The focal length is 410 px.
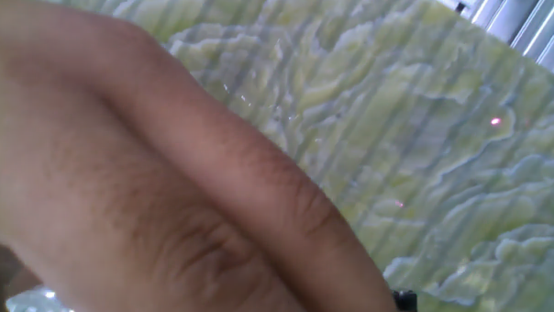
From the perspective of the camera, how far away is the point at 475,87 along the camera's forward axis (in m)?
0.54

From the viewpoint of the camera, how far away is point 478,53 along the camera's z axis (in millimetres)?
531

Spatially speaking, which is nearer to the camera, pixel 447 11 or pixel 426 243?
pixel 447 11

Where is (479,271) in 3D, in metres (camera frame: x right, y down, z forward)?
(0.275, 0.156, 0.567)

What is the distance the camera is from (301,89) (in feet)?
1.77

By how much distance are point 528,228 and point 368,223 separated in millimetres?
215

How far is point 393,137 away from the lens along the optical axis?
54.6 centimetres

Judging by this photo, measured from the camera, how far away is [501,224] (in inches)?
22.01

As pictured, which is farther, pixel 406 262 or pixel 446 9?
pixel 406 262

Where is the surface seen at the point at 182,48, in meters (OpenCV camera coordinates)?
(-0.122, -0.139, 0.533)

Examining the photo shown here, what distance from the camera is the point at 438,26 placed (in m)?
0.53

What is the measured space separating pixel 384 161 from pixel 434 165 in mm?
65

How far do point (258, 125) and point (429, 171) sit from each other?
0.771 feet

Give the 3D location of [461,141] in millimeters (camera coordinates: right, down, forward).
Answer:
(242, -19, 545)

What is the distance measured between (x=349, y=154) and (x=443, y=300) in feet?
0.79

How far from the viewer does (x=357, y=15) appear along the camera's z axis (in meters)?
0.53

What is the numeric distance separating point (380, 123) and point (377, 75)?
0.06 m

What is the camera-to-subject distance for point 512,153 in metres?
0.55

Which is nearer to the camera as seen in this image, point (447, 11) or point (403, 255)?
point (447, 11)

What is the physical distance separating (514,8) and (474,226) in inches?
11.21

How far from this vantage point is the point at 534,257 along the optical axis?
1.851ft
